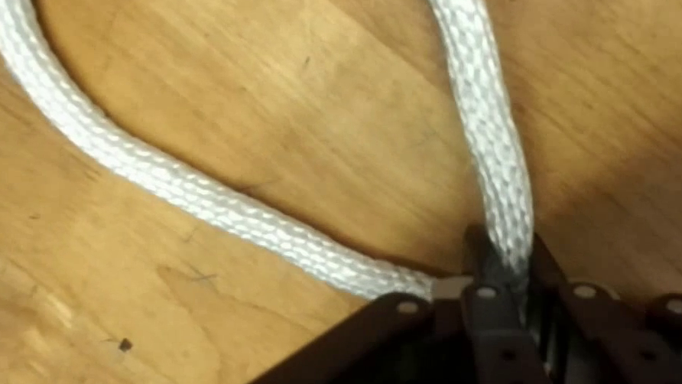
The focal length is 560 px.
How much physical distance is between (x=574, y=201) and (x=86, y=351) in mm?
195

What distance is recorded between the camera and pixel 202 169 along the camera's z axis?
19.2 centimetres

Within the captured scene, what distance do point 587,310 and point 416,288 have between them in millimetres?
66

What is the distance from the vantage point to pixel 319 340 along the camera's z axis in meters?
0.109

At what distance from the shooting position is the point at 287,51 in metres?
0.172

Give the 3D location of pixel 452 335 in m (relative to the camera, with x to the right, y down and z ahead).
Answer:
(0.023, 0.030, 0.116)

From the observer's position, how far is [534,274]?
0.148 metres

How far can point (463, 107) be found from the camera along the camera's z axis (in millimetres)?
153

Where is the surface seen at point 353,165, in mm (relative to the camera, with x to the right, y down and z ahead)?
(4, -8, 177)

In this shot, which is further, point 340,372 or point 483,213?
point 483,213

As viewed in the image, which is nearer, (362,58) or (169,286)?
(362,58)

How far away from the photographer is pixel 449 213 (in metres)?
0.173

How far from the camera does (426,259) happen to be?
180mm

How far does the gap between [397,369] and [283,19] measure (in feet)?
0.351

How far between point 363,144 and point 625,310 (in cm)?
8.9

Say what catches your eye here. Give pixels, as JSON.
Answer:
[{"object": "white rope", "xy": [479, 93]}]

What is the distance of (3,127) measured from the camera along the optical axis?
210 millimetres

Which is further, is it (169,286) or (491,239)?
(169,286)
